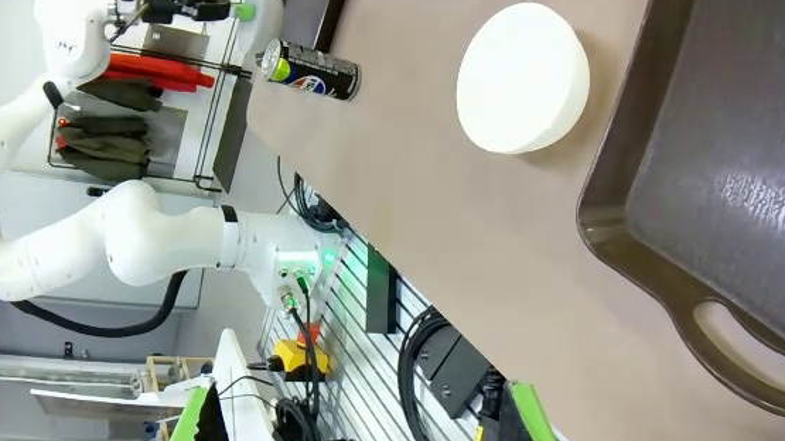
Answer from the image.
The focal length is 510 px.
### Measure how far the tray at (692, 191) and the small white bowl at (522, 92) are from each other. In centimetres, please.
13.2

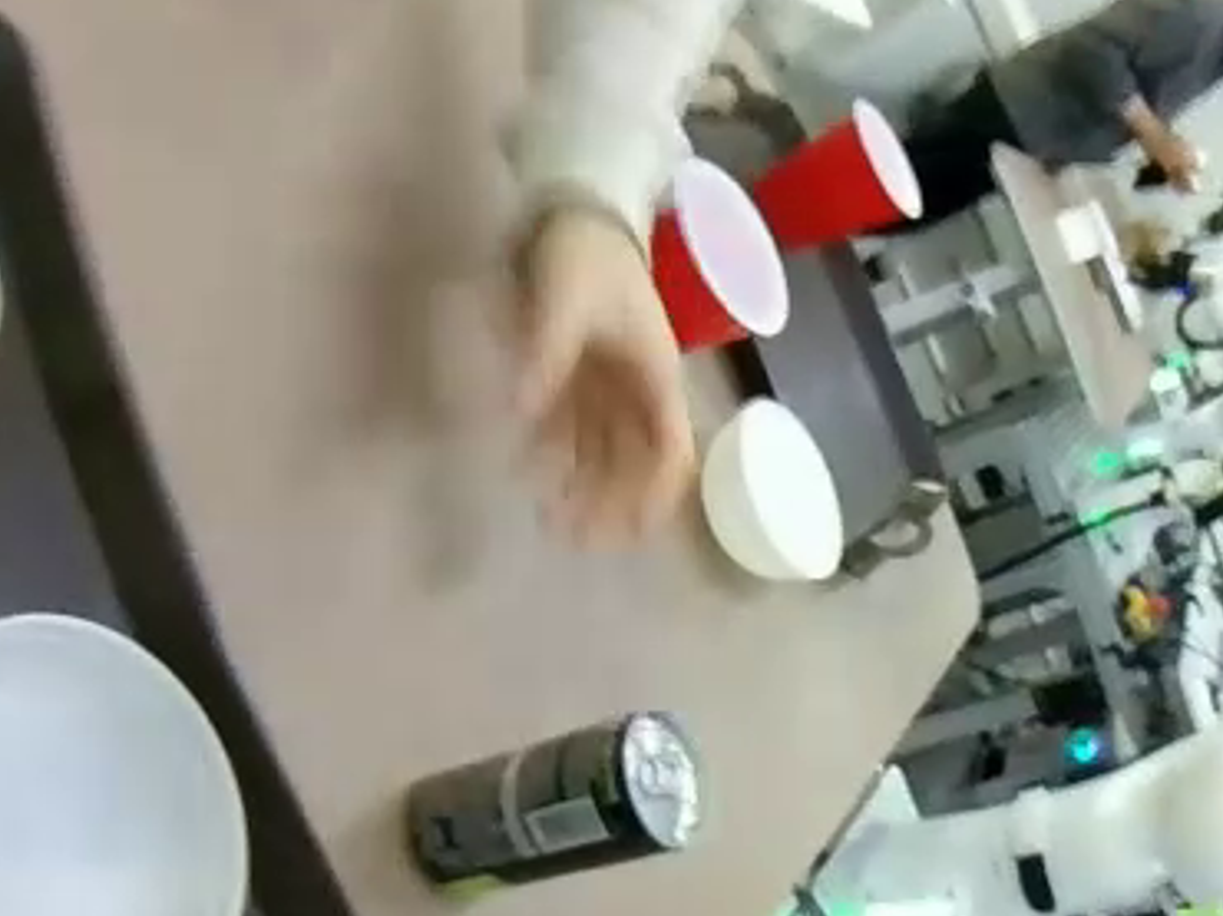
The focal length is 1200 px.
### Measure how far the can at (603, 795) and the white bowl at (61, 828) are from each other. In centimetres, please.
18.9

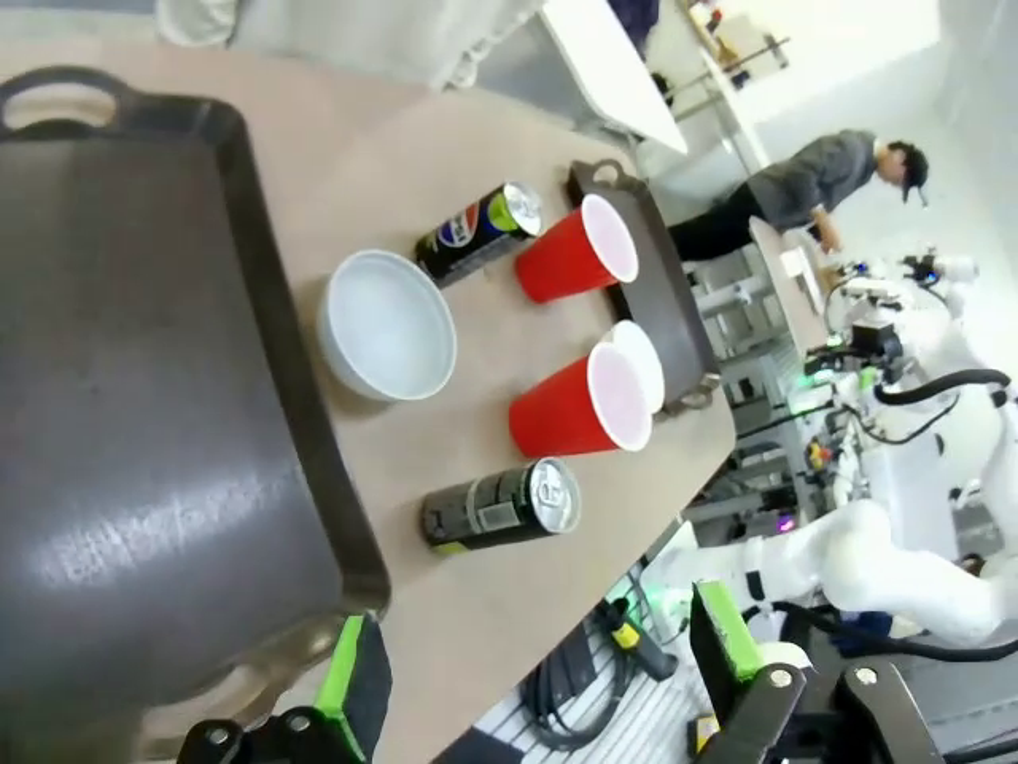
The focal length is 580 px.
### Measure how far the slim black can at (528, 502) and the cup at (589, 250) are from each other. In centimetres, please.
28.6

